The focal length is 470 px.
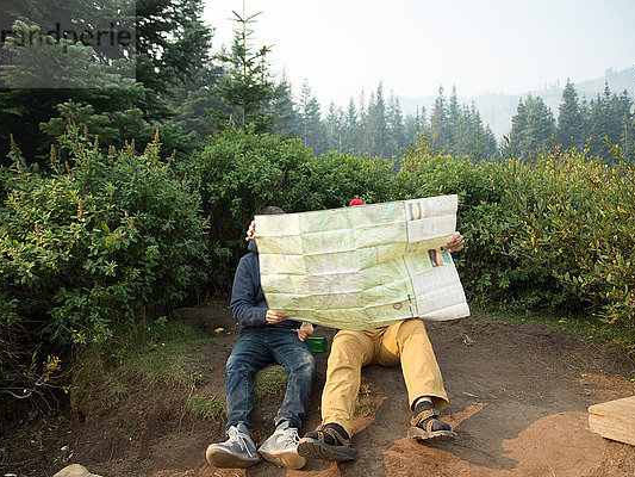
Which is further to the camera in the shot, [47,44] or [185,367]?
[47,44]

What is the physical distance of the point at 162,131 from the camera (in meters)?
8.07

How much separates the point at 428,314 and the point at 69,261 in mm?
3184

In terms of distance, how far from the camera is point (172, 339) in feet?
16.0

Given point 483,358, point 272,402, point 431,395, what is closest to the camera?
point 431,395

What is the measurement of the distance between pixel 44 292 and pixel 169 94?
6.99 m

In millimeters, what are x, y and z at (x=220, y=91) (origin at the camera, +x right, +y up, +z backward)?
(-3539, 5392, -17250)

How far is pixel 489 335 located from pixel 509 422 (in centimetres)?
223

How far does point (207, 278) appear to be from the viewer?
6.21m

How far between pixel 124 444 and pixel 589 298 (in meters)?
5.30

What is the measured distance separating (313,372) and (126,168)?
2735mm

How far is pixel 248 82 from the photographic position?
1720 centimetres

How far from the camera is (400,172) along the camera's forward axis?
25.7 ft

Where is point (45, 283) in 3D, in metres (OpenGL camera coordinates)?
(-2.49, -0.41, -4.29)

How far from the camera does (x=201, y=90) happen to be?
117 ft

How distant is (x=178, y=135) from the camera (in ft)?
27.4

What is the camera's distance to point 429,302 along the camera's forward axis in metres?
3.41

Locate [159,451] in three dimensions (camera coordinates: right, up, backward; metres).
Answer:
(-1.24, -1.67, -3.68)

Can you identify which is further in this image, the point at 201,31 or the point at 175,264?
the point at 201,31

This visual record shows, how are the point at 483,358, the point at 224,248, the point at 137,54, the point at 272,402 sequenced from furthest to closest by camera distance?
the point at 137,54 → the point at 224,248 → the point at 483,358 → the point at 272,402

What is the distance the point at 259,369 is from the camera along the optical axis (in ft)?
13.1

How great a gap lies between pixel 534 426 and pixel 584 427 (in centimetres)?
34

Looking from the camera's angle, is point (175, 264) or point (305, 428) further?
point (175, 264)
